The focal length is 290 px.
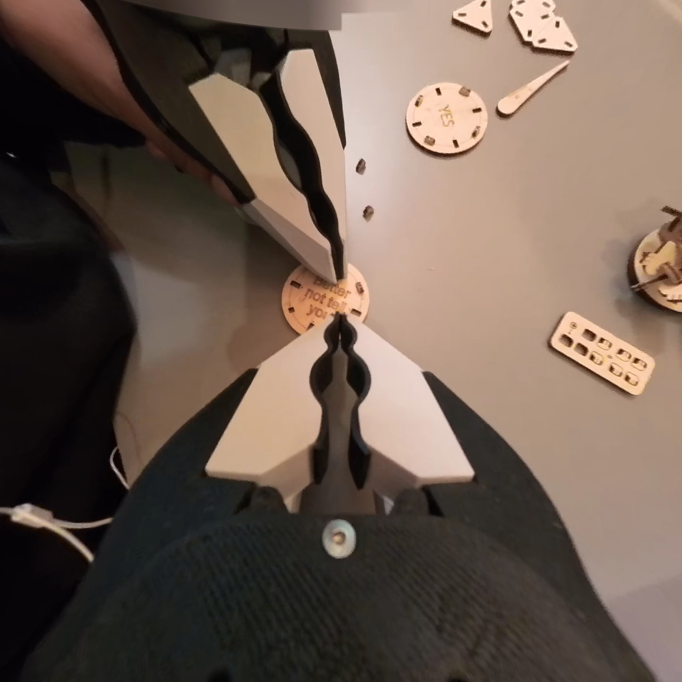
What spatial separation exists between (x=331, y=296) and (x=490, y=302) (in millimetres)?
96

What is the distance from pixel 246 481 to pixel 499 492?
0.054 meters

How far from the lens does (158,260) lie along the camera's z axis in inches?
7.22

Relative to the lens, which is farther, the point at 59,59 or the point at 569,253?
the point at 569,253

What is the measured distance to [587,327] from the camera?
0.165m

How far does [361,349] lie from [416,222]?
117 millimetres

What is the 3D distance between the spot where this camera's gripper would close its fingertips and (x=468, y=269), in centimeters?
8.8

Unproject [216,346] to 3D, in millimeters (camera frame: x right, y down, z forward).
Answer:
(-76, 3, 174)

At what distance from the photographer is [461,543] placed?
49 mm

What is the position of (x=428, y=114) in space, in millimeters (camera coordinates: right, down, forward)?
(58, -151, 190)

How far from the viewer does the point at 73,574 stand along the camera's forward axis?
0.514 ft

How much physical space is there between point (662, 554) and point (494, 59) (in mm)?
316

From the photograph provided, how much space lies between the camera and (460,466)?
0.216 ft

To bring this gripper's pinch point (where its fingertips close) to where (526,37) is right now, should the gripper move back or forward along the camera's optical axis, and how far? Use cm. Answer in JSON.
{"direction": "forward", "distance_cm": 4.4}

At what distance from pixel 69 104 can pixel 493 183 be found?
0.259 m

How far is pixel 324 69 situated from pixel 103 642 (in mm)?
190

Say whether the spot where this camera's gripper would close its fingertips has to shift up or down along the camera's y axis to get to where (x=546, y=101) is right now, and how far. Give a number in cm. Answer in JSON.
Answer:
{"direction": "up", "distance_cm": 14.6}

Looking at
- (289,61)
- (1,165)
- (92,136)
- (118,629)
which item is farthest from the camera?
(92,136)

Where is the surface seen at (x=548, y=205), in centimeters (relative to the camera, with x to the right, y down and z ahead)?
(13.1, -8.6, 18.1)

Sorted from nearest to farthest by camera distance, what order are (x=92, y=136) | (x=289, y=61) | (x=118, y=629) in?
(x=118, y=629)
(x=289, y=61)
(x=92, y=136)

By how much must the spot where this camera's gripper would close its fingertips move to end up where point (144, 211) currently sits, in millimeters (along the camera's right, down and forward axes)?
(-130, -71, 36)

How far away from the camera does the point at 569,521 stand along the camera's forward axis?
153mm

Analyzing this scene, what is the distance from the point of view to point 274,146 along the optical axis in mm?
123

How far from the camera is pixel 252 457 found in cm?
6.8

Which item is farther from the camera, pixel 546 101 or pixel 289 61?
pixel 546 101

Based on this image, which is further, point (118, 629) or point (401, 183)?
point (401, 183)

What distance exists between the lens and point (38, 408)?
134 mm
